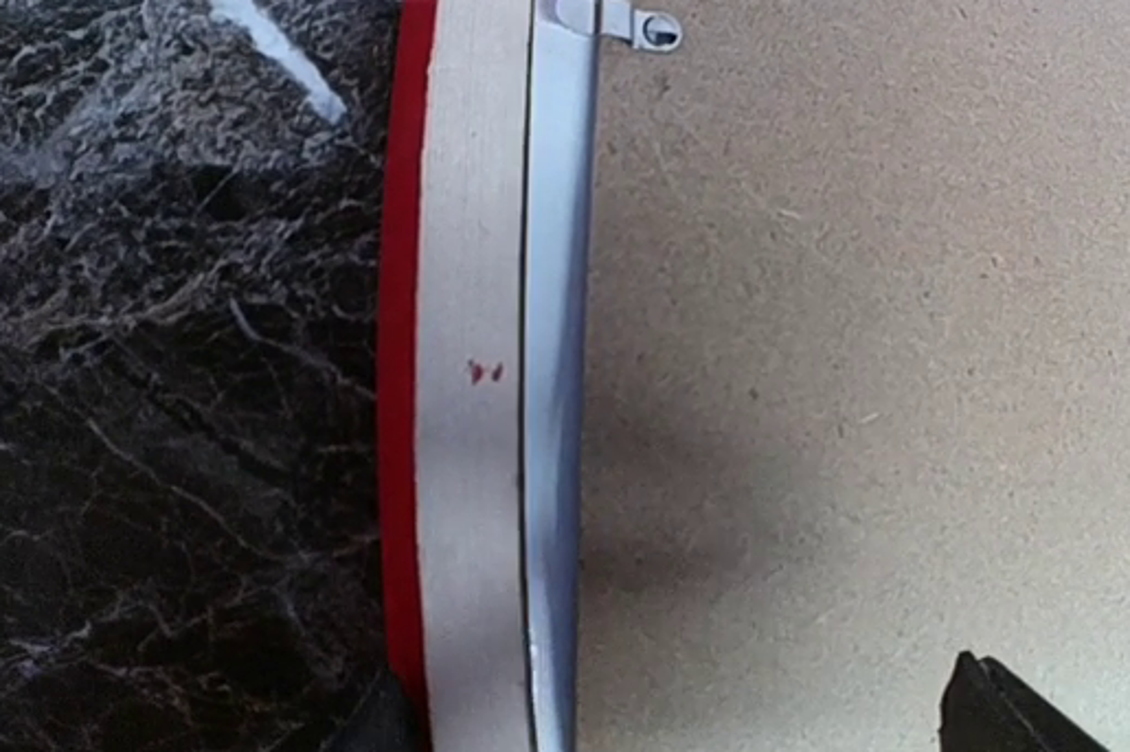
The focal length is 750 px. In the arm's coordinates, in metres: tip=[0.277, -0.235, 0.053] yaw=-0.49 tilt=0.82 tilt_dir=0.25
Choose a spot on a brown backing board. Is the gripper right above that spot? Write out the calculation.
Brown backing board: pixel (977, 345)
Spot straight below the gripper: (578, 660)
Error right in the picture: about 0.089 m
Error up in the picture: about 0.052 m
Picture right, in the arm's axes = (cos(yaw), sin(yaw)) = (cos(-0.49), sin(-0.49)) = (0.882, -0.471)
Picture up, in the arm's axes = (-sin(yaw), cos(yaw)) = (0.471, 0.882)
Move = error right * picture right + error up * picture up = 0.089 * (0.882, -0.471) + 0.052 * (0.471, 0.882) = (0.103, 0.004) m
Target = tip + move = (0.277, -0.235) + (0.103, 0.004) = (0.380, -0.231) m
Distance to move = sqrt(0.103^2 + 0.004^2) = 0.103 m
Lined up (within 0.02 m)? 0.103 >= 0.02, so no
